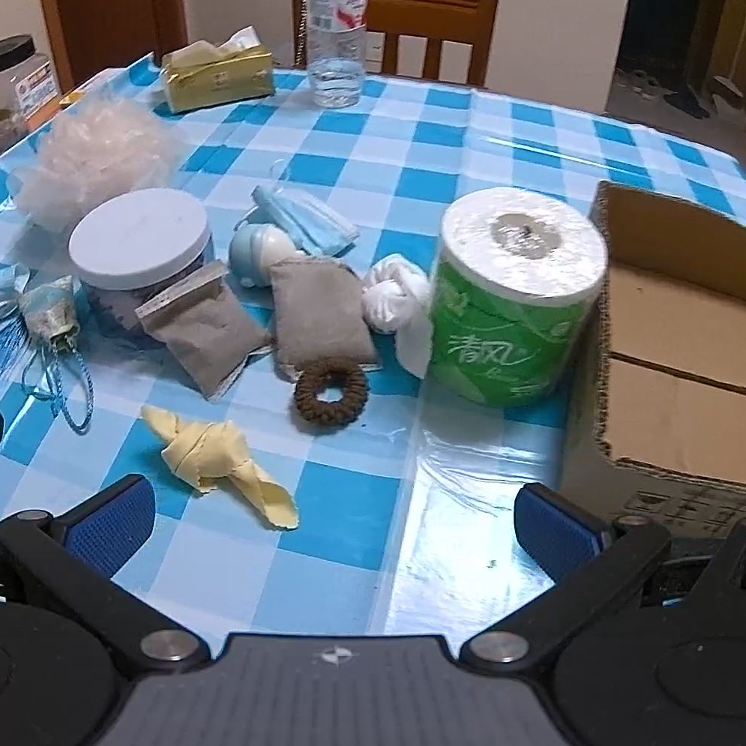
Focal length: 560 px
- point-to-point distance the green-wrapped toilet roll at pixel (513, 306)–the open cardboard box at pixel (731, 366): 8.4 inches
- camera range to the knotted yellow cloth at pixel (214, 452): 11.4 inches
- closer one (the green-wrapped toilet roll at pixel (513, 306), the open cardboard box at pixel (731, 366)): The green-wrapped toilet roll
